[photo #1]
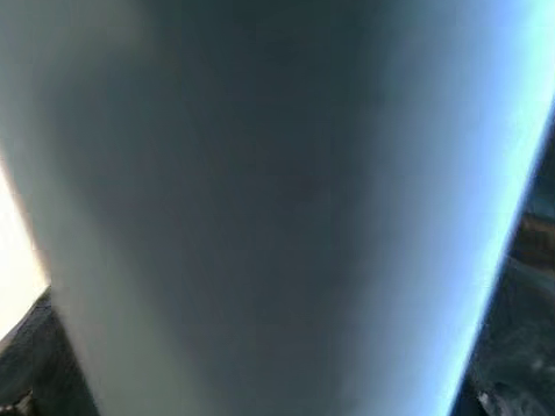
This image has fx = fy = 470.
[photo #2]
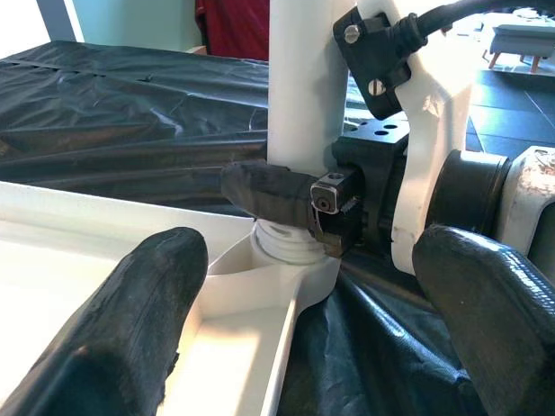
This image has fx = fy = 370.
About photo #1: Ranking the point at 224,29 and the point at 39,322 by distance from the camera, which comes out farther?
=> point at 39,322
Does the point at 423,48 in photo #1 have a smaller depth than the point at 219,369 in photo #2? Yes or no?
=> Yes.
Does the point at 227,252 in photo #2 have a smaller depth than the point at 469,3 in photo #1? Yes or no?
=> No.
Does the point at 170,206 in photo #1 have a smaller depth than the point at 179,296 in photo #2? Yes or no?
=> Yes.
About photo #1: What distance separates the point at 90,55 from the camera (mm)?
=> 45
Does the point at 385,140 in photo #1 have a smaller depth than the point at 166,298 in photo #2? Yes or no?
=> Yes.
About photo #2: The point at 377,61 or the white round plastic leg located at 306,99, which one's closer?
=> point at 377,61
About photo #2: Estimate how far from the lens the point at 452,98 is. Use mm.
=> 120
